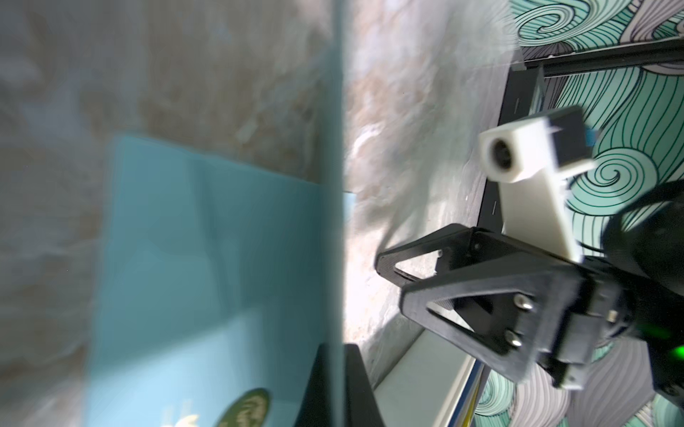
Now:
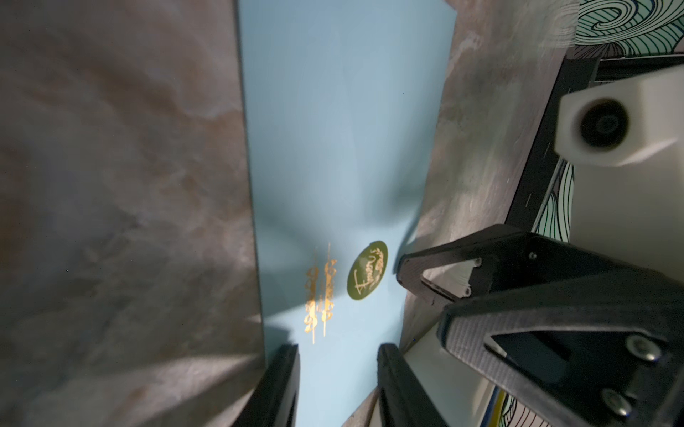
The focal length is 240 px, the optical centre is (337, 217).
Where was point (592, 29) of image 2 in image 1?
[537, 32]
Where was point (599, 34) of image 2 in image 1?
[545, 36]
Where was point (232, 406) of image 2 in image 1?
out of view
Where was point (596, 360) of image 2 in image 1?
moved
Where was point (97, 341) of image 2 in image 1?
out of view
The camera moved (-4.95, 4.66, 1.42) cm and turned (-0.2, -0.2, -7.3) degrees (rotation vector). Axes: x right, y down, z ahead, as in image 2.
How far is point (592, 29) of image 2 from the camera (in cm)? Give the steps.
Same point in image 1: (537, 32)
Lens distortion: small, but non-square pixels can throw off triangulation
Depth ≈ 44.5 cm
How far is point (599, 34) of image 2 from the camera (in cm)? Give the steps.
Same point in image 1: (545, 36)
Lens distortion: small, but non-square pixels can throw off triangulation
Depth ≈ 45.3 cm
